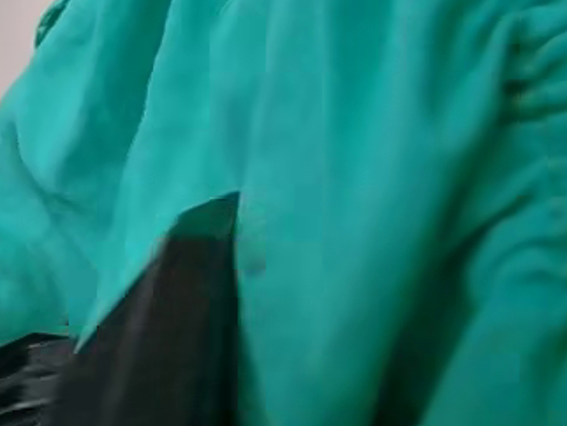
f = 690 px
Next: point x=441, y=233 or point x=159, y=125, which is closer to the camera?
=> point x=441, y=233
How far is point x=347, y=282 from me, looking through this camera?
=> 2.5 in
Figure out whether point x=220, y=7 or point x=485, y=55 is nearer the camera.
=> point x=485, y=55
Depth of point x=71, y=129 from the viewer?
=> 6.4 in
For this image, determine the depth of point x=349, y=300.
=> 2.5 in
